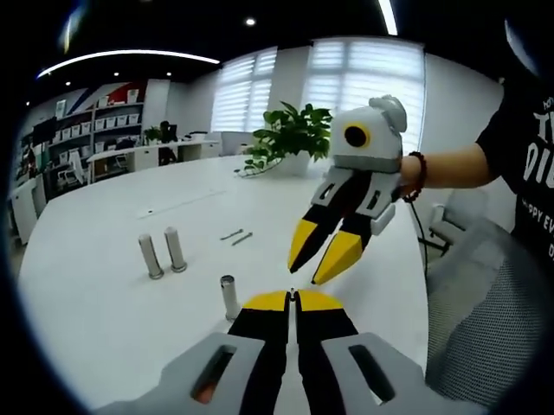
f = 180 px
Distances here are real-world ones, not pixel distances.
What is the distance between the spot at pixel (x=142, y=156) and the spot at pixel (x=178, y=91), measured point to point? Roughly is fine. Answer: 362 cm
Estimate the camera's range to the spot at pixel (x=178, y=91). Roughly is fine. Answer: 396 cm
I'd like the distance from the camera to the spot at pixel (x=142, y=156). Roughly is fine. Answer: 202 cm
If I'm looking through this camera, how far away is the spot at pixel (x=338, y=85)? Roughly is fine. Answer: 213 cm
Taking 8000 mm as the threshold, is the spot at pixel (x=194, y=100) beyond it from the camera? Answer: Nope
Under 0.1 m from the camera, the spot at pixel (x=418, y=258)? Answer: Nope
